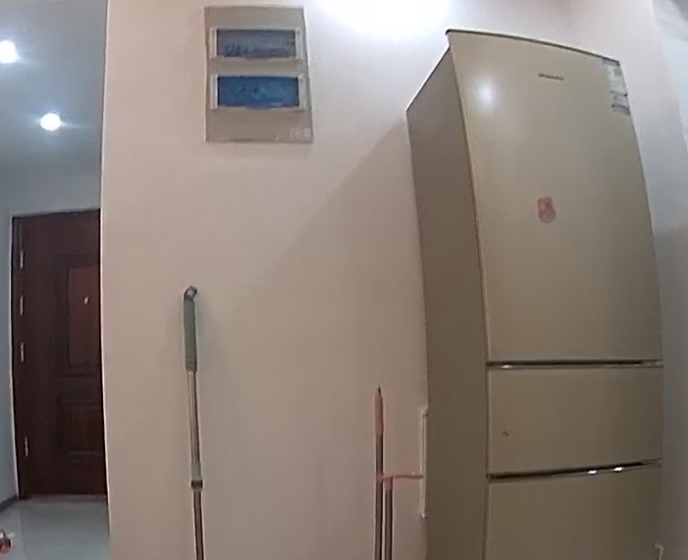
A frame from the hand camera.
Compute the depth of pixel 103,533 in camera coordinates.
a. 1.98 metres b. 3.15 metres c. 1.24 metres d. 0.78 metres
=> b.
Find the depth of pixel 267,142.
a. 3.32 metres b. 1.83 metres
=> b.
Is pixel 156,526 nearer to the point the photo was taken from than pixel 530,512?
a. No b. Yes
=> a.
Let me know whether pixel 449,78 is farther from the camera than 0.7 metres.
a. No b. Yes
=> b.
What's the camera's distance to pixel 532,519?
a. 0.72 metres b. 1.29 metres
=> b.
Distance of pixel 654,416 relative to pixel 449,78?
a. 0.32 metres b. 0.56 metres c. 0.98 metres
=> c.
i need the depth for pixel 654,416
a. 0.86 metres b. 1.39 metres
=> b.
Can you measure pixel 156,526 to pixel 103,533?
a. 1.98 metres b. 0.75 metres c. 1.22 metres d. 3.22 metres
=> a.
